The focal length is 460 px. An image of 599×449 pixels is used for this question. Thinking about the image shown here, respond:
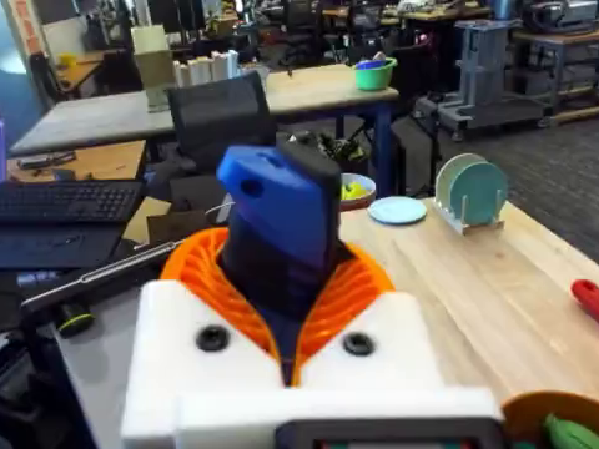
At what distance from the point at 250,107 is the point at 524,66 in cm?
319.1

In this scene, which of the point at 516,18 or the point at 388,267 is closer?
the point at 388,267

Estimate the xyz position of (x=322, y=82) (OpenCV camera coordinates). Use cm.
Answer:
(12.7, -79.7, 255.9)

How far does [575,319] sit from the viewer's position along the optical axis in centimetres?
63.9

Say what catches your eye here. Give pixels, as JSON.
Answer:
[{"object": "screwdriver", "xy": [282, 231]}]

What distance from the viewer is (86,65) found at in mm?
4680

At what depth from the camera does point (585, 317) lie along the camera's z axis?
640mm

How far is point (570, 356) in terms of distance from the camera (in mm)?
582

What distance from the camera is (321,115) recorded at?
2233mm

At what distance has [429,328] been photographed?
64.5 cm

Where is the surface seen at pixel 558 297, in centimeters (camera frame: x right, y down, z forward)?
(37.6, 10.6, 68.1)

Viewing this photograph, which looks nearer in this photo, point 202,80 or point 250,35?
point 202,80

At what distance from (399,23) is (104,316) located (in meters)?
4.774

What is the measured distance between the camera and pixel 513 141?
374.9cm

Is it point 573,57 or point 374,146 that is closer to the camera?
point 374,146

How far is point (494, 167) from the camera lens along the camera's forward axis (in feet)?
2.752

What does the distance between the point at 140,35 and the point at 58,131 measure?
67.3cm

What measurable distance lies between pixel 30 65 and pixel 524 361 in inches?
126.66
